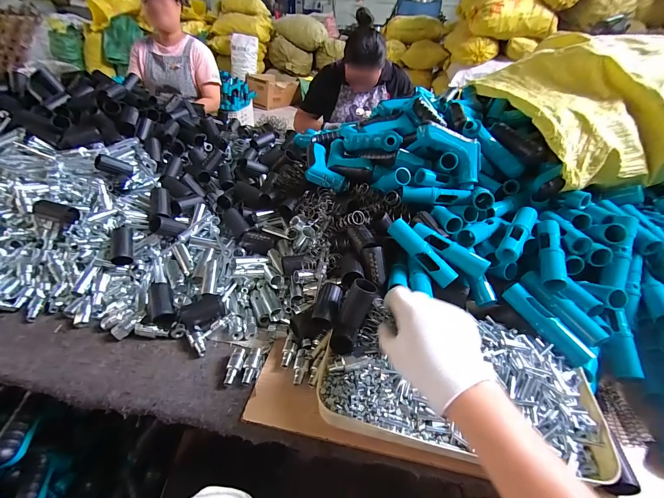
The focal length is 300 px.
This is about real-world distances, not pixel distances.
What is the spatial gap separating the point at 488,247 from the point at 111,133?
0.82 meters

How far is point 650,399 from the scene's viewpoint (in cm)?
40.7

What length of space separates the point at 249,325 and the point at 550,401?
40.6 centimetres

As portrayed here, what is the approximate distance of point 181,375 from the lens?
0.43m

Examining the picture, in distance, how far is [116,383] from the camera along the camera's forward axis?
41.7 centimetres

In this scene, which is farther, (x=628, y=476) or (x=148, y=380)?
(x=148, y=380)

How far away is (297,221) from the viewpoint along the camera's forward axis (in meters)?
0.56

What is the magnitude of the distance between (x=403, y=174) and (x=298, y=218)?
0.20 meters

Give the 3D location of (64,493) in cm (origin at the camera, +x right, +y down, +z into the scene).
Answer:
(-47.4, 43.4, 54.0)

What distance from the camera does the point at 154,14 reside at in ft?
4.92

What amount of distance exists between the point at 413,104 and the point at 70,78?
0.87 meters

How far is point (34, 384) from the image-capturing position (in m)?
0.41

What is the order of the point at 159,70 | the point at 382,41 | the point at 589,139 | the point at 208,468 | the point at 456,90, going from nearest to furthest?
the point at 589,139 < the point at 208,468 < the point at 456,90 < the point at 382,41 < the point at 159,70

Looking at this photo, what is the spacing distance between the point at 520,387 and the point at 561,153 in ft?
1.31

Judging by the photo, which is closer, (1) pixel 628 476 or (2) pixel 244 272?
(1) pixel 628 476

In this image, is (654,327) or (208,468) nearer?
(654,327)

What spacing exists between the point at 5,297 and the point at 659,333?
999 millimetres

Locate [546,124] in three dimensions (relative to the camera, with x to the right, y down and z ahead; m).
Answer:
(0.376, -0.219, 0.535)

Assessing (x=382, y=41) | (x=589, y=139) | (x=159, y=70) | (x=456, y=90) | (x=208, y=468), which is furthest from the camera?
(x=159, y=70)

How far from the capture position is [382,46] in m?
1.23

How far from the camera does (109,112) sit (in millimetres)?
708

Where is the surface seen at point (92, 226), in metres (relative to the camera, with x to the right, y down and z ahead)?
(-0.440, -0.042, 0.560)

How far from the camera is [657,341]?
43.0 cm
